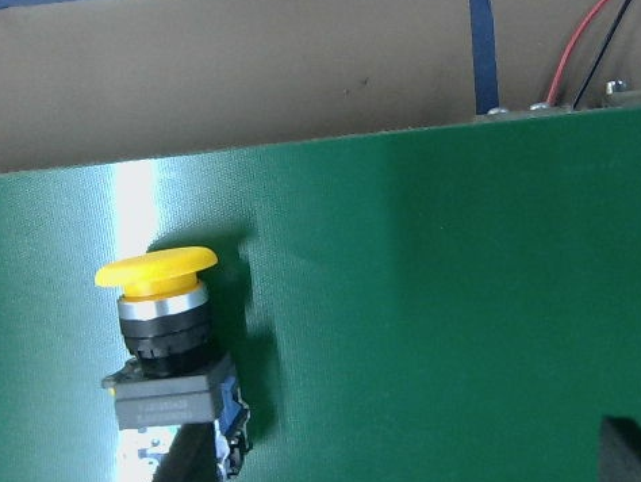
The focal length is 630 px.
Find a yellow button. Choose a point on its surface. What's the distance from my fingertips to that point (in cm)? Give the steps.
Where the fingertips would meet: pixel (403, 433), depth: about 16.0 cm
Yellow button: pixel (162, 274), depth: about 21.4 cm
Ahead = object depth - fingertip depth = 21.4 - 16.0 = 5.4 cm
Right of the fingertips: about -7.8 cm
Down from the fingertips: about -3.5 cm
Distance = sqrt(ahead^2 + right^2 + down^2) = sqrt(5.4^2 + (-7.8)^2 + (-3.5)^2) = 10.1 cm
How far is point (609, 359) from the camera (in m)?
0.217
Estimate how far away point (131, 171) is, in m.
0.229
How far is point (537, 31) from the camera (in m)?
0.284
